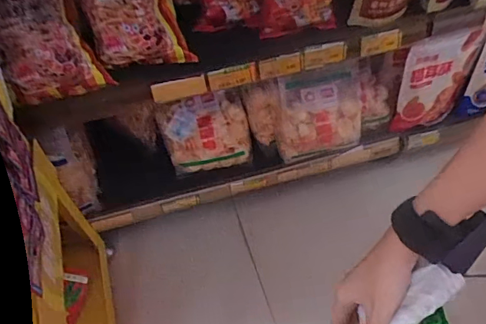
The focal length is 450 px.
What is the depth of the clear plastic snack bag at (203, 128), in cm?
100.2
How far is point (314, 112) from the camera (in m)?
0.943
